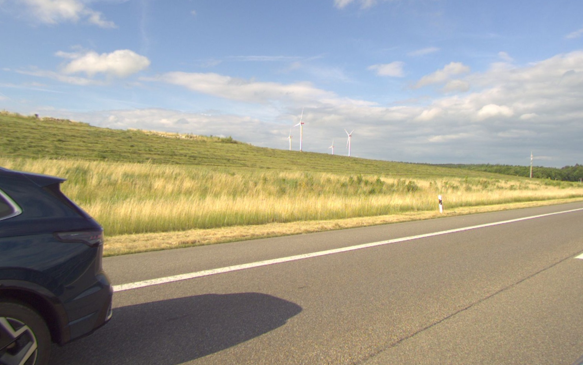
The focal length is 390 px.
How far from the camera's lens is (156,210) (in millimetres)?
13101

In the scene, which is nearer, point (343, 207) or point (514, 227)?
point (514, 227)

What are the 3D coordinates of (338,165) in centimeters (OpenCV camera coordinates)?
(842, -287, 7164)

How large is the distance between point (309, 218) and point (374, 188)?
24.4 meters

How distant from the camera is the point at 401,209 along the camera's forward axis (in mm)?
23105

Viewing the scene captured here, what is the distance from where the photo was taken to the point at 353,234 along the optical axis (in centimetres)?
1208

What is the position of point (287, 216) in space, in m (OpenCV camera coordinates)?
(-0.19, 1.40, 16.78)

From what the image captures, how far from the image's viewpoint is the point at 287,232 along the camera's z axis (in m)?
12.2

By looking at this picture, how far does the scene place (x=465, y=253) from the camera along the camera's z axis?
28.5 feet

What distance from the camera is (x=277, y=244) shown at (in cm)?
986

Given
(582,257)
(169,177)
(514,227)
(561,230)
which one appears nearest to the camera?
(582,257)

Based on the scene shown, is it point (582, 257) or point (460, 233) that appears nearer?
point (582, 257)

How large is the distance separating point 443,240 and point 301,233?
3984mm

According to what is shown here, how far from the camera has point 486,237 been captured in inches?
443

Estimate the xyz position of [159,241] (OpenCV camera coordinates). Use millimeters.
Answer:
(-3362, 1441, 9663)

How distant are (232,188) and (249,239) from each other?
19.5 m

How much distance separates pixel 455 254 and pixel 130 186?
2107 cm

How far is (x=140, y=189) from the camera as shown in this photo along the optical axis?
24.9 m

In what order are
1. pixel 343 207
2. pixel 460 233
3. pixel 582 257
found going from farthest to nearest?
1. pixel 343 207
2. pixel 460 233
3. pixel 582 257

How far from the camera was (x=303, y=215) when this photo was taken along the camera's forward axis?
57.7ft

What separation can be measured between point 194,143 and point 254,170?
83.6 ft

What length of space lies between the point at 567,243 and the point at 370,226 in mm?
5846

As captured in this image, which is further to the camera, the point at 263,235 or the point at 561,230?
the point at 561,230
